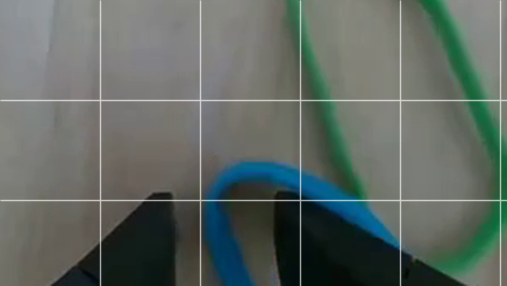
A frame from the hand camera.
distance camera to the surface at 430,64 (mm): 120
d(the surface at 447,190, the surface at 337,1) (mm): 45
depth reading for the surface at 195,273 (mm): 110
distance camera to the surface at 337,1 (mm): 116
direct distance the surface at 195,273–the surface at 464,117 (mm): 64
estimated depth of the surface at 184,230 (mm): 109
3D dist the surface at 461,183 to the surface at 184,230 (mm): 58
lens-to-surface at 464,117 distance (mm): 122
